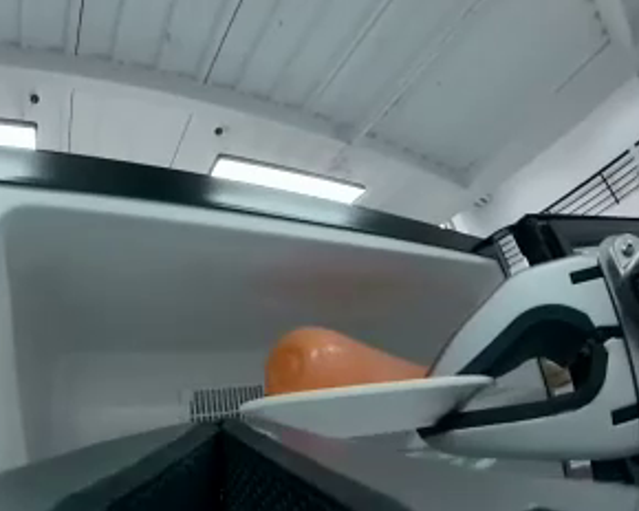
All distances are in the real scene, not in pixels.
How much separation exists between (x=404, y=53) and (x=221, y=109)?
48.26 inches

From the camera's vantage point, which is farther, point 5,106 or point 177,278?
point 5,106

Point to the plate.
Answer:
[366,404]

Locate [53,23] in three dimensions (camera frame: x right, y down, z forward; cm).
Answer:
(-118.0, -117.4, 106.7)

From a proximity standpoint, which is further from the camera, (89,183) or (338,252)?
(338,252)

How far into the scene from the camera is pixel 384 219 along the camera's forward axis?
234 mm

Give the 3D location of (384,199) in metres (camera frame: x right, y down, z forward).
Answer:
(0.657, -0.557, 3.424)

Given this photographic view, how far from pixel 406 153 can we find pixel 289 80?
49.91 inches

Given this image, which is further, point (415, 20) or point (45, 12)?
point (415, 20)

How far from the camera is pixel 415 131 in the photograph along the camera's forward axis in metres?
2.692

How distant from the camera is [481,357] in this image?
0.534 ft

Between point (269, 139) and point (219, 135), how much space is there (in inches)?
14.43

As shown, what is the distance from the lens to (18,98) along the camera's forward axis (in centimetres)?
126.5

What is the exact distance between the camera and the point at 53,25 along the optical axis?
3.534 ft

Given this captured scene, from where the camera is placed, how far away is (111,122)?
1.702 m

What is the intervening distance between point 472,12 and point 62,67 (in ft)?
7.728

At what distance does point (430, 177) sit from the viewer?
297.4 centimetres

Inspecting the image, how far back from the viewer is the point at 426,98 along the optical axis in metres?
2.395
